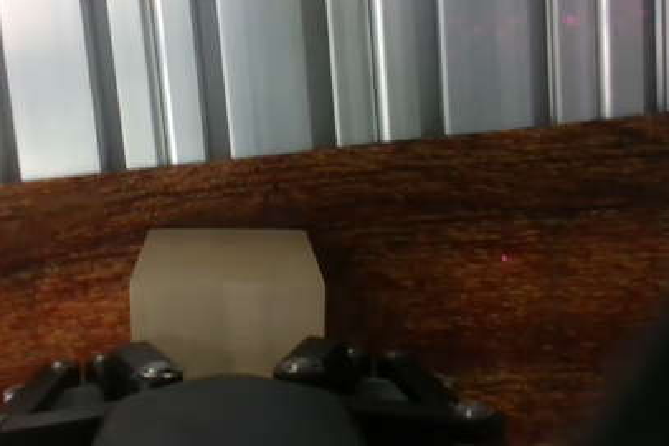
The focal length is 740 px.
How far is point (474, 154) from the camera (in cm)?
27.4
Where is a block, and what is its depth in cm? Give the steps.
Position in the image: (227, 298)
Edges: (131, 303), (324, 303)
Span in pixels = 324 - 131 = 193 px
Actual span ≈ 4.9 cm
Depth = focal length × actual span / span in pixels = 740 × 4.9 / 193 = 18.8 cm
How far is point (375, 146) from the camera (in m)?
0.275
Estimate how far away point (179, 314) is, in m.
0.189
